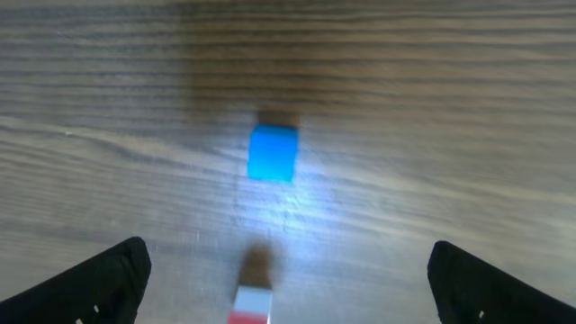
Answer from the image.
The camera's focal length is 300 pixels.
### How far from the camera would you say the spot at column 283, row 262 is in millimetres? Digits only.
208

### Pick the nearer of the small blue cube located at column 273, row 154 and the spot at column 468, row 264.
spot at column 468, row 264

### which is deeper the spot at column 389, row 62 or the spot at column 167, row 229
spot at column 167, row 229

### How far does the camera sit from the spot at column 208, row 274 in millimetres? Digits only.
212

### Give me the range from the camera to the spot at column 398, row 112. Use millimetres. Digits only.
180

### Checking: how far is the spot at column 565, row 183 from my camera right now in millimetres? Digits only.
189

